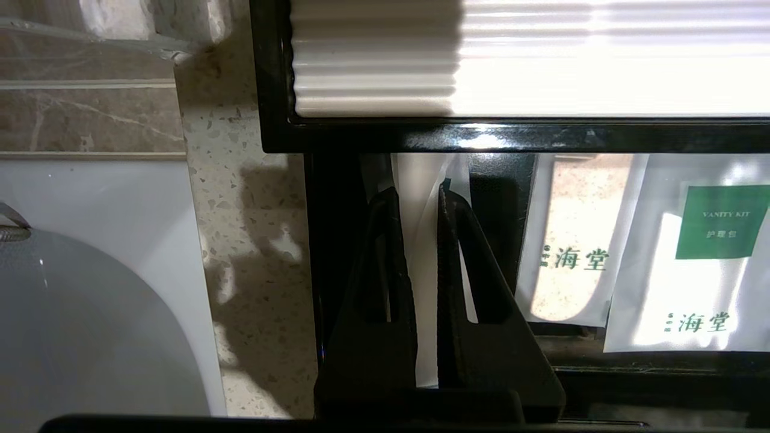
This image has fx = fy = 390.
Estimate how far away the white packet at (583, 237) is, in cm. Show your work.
True size ≈ 3.7 cm
Edges: (526, 227), (624, 244)
Apparent size = √((624 − 526)² + (244 − 227)²) = 99 px
Distance = focal length × true size ÷ apparent size = 390 × 3.7 ÷ 99 = 14.6 cm
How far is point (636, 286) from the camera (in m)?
0.151
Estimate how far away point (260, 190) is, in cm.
16.8
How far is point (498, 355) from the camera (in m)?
0.078
